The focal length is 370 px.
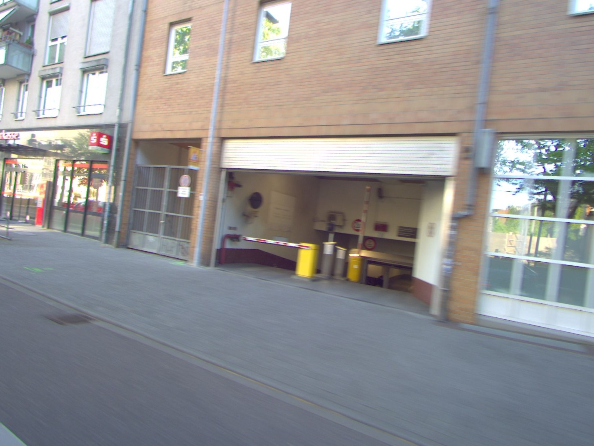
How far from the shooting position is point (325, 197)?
18083mm

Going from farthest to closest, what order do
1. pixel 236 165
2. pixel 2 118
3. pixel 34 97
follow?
pixel 2 118 → pixel 34 97 → pixel 236 165

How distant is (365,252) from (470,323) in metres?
16.3

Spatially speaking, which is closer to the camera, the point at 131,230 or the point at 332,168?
the point at 332,168

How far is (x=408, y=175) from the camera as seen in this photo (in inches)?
340

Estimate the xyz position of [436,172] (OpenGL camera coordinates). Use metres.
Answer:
(3.14, 1.09, -8.29)

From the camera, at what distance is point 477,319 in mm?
7535

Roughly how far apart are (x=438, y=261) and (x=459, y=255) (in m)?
1.32

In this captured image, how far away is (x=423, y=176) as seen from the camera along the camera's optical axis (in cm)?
852

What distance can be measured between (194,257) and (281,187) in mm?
5163

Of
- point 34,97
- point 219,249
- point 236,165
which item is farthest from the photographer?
point 34,97

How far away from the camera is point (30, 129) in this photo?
17.2 metres

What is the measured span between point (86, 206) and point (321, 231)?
419 inches

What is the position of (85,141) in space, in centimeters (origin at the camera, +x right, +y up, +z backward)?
(-856, 317, -1490)

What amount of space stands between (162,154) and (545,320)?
13487 mm

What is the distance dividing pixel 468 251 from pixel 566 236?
1765 mm

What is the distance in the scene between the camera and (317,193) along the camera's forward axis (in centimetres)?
1815

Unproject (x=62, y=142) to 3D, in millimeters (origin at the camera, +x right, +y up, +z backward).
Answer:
(-10133, 3332, -15965)

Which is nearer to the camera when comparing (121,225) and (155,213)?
(121,225)

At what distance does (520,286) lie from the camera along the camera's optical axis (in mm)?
7413

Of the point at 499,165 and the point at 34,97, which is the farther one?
the point at 34,97

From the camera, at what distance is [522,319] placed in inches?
288

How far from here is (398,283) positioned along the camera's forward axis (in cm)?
3954
